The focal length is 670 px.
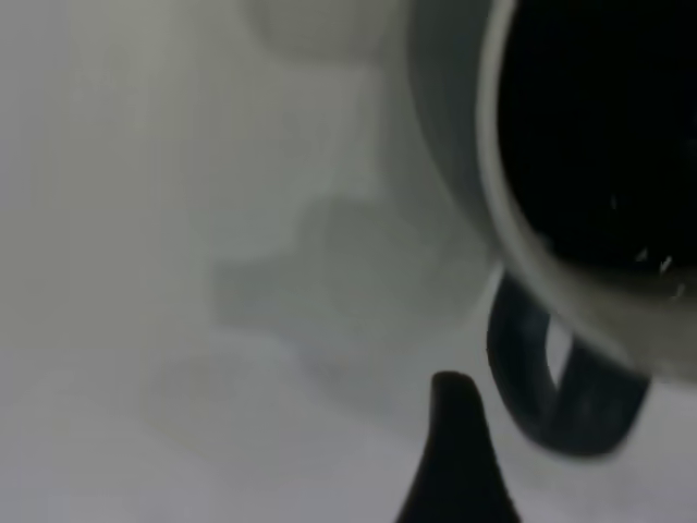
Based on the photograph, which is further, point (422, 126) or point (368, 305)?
point (368, 305)

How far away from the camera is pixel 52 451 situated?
9.82 inches

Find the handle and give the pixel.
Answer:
[550, 397]

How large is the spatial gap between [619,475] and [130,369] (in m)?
0.176

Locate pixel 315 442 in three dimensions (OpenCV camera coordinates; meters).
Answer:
(-0.015, 0.063, 0.241)

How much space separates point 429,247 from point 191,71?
88 millimetres

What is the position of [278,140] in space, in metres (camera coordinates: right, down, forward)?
(-0.023, -0.039, 0.199)

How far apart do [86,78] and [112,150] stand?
0.021 metres

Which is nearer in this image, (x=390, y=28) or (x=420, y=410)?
(x=390, y=28)

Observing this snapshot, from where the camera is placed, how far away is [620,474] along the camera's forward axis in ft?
0.780

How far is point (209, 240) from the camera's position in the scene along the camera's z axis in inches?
8.37

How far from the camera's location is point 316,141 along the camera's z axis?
7.80 inches

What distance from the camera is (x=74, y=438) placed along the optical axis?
24.6 cm

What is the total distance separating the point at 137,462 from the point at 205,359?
54mm

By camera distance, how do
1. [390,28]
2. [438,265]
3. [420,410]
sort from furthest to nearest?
[420,410], [438,265], [390,28]

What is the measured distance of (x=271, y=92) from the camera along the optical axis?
193mm

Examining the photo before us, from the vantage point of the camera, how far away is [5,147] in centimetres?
20.5

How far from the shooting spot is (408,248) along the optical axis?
21.0cm
